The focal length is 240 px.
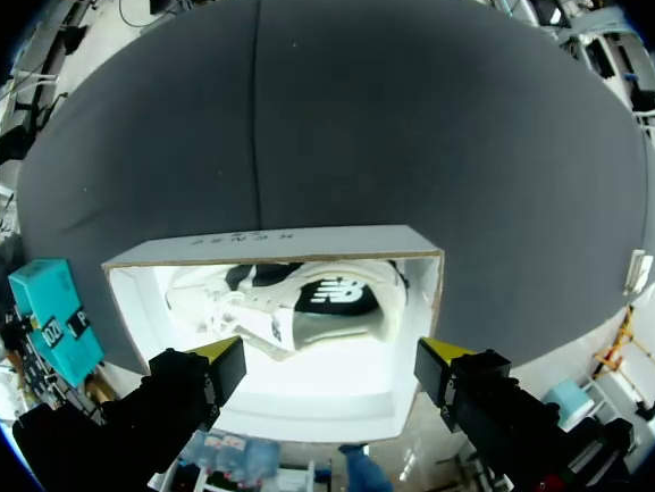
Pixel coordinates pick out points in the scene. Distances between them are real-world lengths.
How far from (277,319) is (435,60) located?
0.344 m

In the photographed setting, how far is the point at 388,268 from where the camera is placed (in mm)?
188

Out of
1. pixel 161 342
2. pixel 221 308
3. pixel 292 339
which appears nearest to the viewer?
pixel 292 339

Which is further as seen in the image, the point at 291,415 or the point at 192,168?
the point at 291,415

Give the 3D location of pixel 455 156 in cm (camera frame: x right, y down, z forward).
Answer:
(15.5, -11.0, 24.7)

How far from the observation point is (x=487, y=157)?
24.4 cm

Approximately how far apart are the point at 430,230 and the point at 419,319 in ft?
0.368

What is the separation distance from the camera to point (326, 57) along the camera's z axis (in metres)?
0.221

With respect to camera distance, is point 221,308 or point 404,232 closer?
point 221,308

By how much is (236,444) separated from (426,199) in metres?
2.383

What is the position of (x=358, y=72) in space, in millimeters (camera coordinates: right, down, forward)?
(35, -204, 226)

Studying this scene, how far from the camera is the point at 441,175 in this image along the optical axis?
0.837 ft

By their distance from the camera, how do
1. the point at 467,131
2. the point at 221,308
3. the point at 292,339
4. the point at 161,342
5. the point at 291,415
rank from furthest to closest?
the point at 291,415, the point at 161,342, the point at 467,131, the point at 221,308, the point at 292,339

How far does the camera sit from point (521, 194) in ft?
0.831

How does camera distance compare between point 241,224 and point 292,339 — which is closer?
point 292,339

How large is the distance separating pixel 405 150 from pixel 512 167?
6.45 inches

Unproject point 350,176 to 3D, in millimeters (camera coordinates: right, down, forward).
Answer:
(25, -78, 261)

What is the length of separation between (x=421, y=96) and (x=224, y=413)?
0.556 meters

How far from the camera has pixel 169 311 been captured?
321 mm

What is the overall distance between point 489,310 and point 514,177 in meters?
0.203

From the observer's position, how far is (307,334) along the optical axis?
0.656 ft

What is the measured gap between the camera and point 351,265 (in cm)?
18.6

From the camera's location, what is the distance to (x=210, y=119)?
245 millimetres
